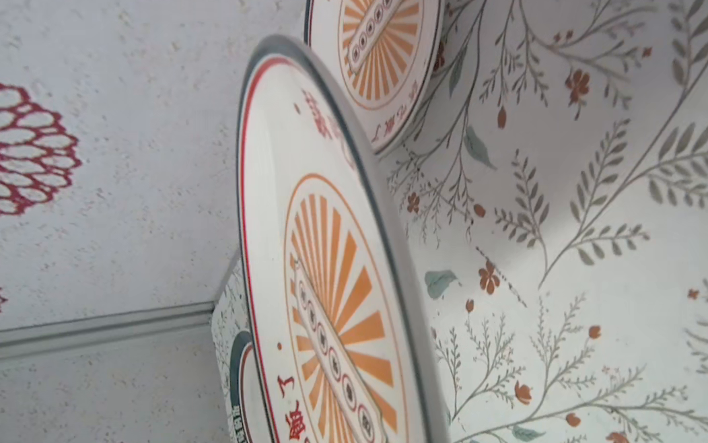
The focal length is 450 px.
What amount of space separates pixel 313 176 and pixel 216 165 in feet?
1.468

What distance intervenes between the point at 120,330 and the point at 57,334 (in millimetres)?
75

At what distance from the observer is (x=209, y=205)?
0.626m

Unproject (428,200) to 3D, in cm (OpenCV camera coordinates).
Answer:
(5.1, -1.3, 29.3)

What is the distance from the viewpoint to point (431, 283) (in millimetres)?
295

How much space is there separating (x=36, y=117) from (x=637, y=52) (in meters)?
0.475

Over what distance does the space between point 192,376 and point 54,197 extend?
0.393 m

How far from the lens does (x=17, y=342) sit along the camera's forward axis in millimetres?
745

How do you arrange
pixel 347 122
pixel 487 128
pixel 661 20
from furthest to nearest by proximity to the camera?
pixel 487 128 > pixel 661 20 > pixel 347 122

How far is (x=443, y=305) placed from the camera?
28.3 centimetres

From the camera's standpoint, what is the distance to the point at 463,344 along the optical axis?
0.269m

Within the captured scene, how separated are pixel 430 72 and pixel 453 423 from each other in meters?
0.203

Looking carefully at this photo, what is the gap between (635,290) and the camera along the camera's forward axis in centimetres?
17.2

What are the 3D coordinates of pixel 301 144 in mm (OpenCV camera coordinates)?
(-14, -22, 144)

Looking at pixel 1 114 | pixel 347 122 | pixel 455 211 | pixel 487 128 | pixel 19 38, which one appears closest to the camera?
pixel 347 122

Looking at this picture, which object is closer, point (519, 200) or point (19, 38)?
point (519, 200)

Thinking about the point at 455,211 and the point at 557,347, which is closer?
the point at 557,347

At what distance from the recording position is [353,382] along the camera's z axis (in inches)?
5.72

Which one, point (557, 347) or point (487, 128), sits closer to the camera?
point (557, 347)

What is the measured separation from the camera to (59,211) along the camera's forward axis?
561mm

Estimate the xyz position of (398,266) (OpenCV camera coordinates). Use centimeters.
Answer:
(0.9, 0.7, 8.0)

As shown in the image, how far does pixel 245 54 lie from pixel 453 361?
1.064ft

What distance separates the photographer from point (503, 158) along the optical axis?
236 mm
